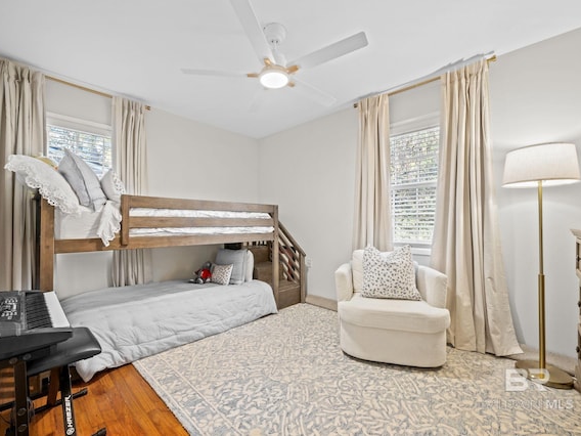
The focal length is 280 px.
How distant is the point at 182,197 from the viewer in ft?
12.0

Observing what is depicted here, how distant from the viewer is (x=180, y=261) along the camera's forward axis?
141 inches

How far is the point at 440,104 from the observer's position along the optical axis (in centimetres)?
279

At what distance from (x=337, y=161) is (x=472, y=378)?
2.58 metres

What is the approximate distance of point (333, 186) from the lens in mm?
3673

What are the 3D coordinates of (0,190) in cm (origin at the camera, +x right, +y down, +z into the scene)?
(-247, -23, 226)

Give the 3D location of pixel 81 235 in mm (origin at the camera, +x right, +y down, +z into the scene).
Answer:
(-1634, 139, 2092)

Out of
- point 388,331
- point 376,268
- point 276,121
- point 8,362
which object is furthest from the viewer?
point 276,121

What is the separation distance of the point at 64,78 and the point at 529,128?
4.27m

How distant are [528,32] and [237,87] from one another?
8.17 ft

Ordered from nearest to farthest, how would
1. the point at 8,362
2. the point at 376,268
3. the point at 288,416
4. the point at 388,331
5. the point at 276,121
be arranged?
1. the point at 8,362
2. the point at 288,416
3. the point at 388,331
4. the point at 376,268
5. the point at 276,121

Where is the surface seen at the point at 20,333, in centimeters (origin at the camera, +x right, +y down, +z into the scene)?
(-100, 43, 98)

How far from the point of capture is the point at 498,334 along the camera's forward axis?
2352 millimetres

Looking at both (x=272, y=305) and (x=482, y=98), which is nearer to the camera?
(x=482, y=98)

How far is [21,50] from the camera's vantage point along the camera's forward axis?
2228mm

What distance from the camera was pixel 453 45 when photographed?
2320 mm

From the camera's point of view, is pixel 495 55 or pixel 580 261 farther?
pixel 495 55

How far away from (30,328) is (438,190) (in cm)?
305

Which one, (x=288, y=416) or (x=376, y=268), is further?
(x=376, y=268)

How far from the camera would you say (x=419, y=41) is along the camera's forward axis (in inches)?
88.7

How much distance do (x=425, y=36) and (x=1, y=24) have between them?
3.16 m

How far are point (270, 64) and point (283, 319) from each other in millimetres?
2552

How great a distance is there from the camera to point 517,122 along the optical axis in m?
2.41
